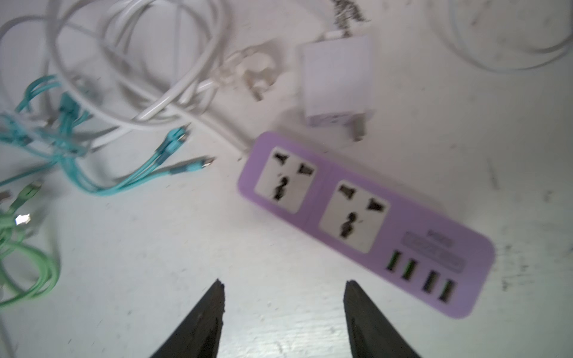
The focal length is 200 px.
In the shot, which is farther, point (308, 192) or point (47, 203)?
point (47, 203)

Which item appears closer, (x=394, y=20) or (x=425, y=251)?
(x=425, y=251)

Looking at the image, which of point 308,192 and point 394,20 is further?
point 394,20

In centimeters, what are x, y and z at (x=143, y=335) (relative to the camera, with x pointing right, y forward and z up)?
(-12.7, 17.9, -13.4)

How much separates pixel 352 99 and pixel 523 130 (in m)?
0.12

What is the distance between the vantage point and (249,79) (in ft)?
0.53

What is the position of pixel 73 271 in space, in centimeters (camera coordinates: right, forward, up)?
(-20.9, 19.7, -8.8)

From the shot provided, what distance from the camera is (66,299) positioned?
0.20 m

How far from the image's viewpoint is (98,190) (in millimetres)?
187

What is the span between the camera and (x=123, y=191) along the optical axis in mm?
195

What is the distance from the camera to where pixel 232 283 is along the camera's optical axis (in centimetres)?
16.9

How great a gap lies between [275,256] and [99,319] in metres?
0.18

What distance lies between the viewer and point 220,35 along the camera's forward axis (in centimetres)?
18.1

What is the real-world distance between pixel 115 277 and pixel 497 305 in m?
0.31

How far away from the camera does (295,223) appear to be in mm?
135

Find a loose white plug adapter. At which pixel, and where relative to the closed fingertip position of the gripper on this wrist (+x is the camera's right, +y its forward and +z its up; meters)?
(336, 80), offset (0.037, 0.049, 0.114)

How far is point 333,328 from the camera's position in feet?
0.50

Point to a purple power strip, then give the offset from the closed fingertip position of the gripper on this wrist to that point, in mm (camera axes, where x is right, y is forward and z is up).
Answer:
[366, 223], offset (52, 33, 22)

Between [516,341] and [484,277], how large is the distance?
0.213 feet
